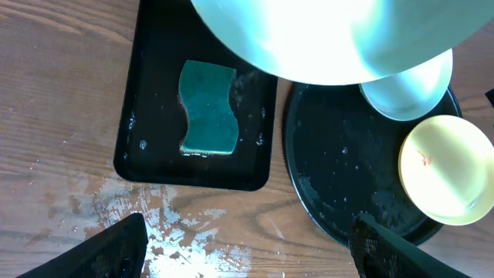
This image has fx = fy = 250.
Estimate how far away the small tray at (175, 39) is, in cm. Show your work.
Physical size ≈ 19.5 cm
Edge pixels: (127, 88), (274, 101)
Size in the image = √((274 − 127)² + (101 − 88)²) = 148 px
Depth = focal length × physical size / size in the image = 250 × 19.5 / 148 = 32.9 cm
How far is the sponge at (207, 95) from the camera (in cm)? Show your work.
Physical size ≈ 11.9 cm
Edge pixels: (207, 63), (209, 154)
Size in the image = √((209 − 207)² + (154 − 63)²) = 91 px
Depth = focal length × physical size / size in the image = 250 × 11.9 / 91 = 32.7 cm
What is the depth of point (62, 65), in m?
0.306
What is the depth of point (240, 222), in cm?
35.1
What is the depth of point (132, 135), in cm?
31.6
